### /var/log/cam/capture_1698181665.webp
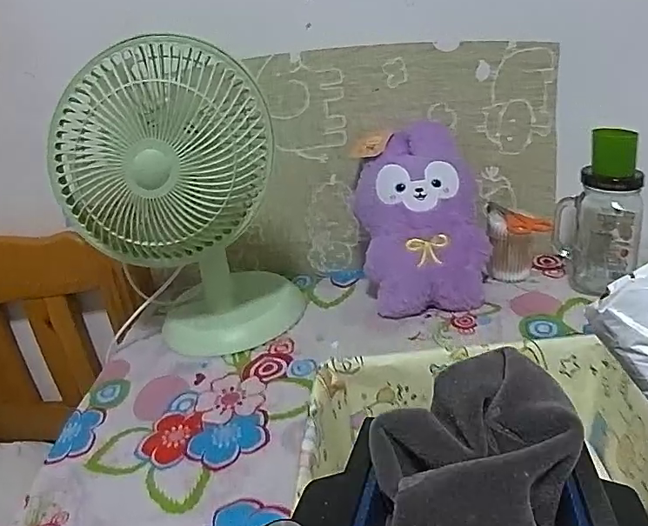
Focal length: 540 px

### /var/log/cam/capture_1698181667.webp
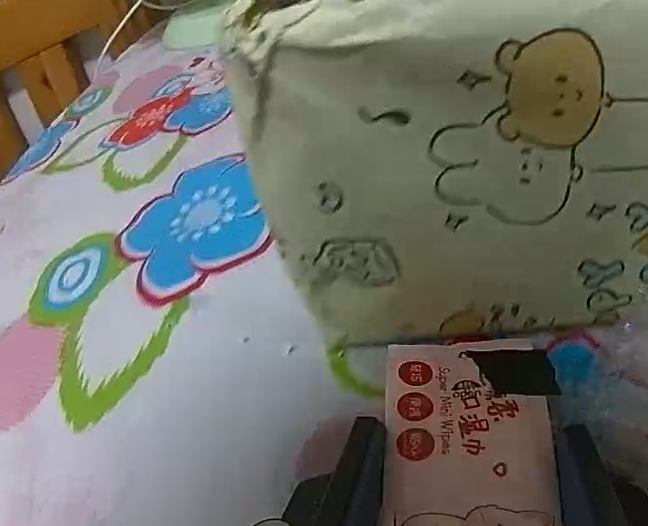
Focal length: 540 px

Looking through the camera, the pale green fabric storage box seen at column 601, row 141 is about 0.090m away.
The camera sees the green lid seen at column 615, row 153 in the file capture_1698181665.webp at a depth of 0.487m.
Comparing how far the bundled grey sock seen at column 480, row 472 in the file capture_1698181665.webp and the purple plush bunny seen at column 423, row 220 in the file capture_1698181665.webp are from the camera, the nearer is the bundled grey sock.
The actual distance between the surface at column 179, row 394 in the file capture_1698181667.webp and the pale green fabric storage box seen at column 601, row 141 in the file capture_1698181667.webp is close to 0.137m.
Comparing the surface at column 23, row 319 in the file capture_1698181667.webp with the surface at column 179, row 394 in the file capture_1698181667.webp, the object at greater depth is the surface at column 23, row 319 in the file capture_1698181667.webp.
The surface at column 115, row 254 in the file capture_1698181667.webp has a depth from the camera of 0.228m.
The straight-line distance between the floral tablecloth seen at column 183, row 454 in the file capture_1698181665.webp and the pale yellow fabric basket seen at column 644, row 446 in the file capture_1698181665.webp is 0.345m.
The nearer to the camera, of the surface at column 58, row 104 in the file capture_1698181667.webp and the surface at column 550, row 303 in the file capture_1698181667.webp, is the surface at column 550, row 303 in the file capture_1698181667.webp.
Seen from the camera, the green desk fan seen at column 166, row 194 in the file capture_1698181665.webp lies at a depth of 0.450m.
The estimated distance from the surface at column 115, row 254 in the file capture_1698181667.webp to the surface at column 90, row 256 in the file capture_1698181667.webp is 0.016m.
